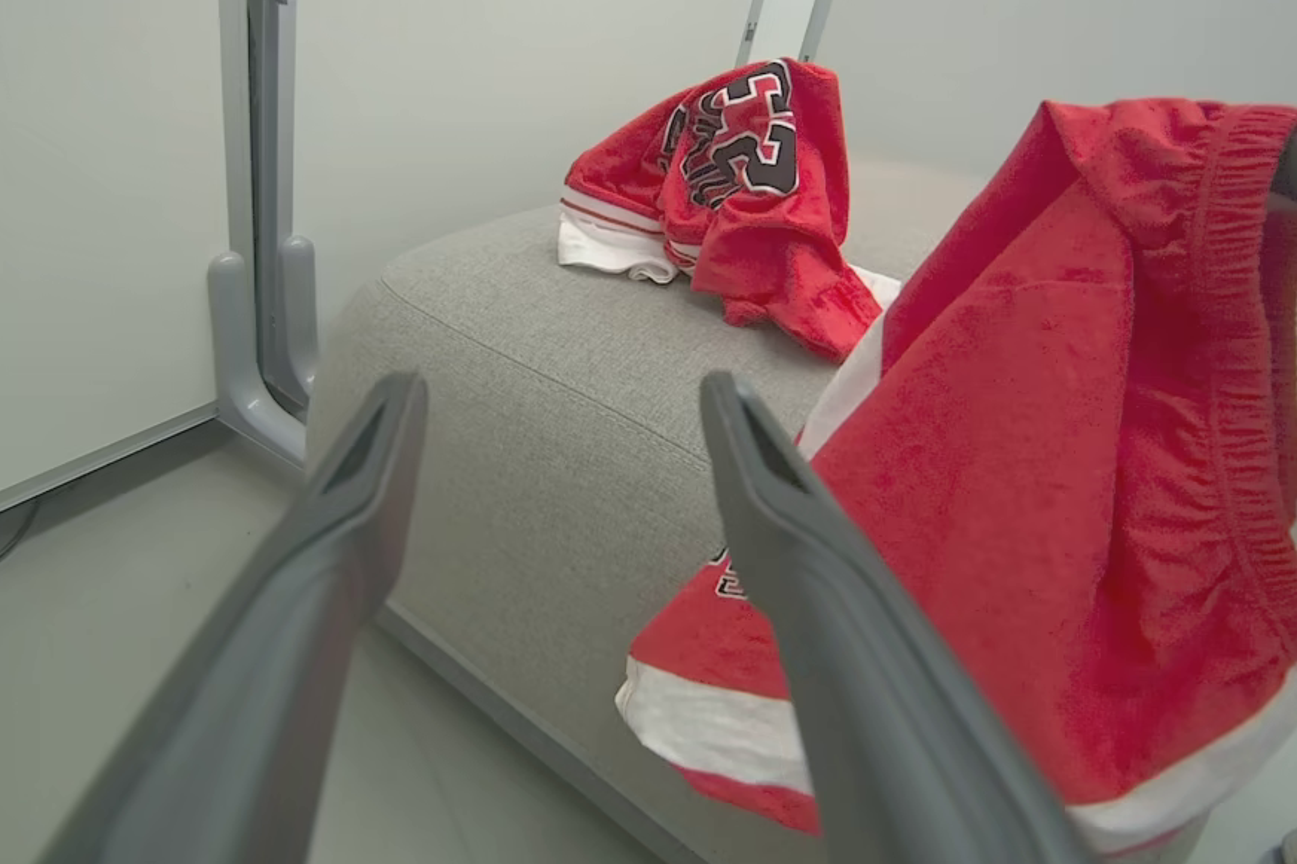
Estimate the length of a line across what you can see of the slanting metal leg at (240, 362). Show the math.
True size ≈ 19.0 cm
Endpoints: (208, 271), (271, 451)
Apparent size = √((271 - 208)² + (451 - 271)²) = 191 px
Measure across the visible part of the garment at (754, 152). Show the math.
True size ≈ 14.6 cm
Endpoints: (706, 292), (787, 59)
Apparent size = √((787 - 706)² + (292 - 59)²) = 247 px
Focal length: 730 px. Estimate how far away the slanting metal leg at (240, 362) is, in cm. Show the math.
Depth = focal length · true size / apparent size = 730 · 19.0 / 191 = 72.6 cm
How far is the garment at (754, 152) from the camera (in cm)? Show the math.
Depth = focal length · true size / apparent size = 730 · 14.6 / 247 = 43.1 cm
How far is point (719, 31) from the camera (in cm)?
136.1
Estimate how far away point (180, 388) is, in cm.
71.0
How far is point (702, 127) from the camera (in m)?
0.462
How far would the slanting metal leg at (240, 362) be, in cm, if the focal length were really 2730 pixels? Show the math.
Depth = focal length · true size / apparent size = 2730 · 19.0 / 191 = 271.6 cm
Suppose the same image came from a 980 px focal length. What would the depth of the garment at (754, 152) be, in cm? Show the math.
Depth = focal length · true size / apparent size = 980 · 14.6 / 247 = 57.9 cm
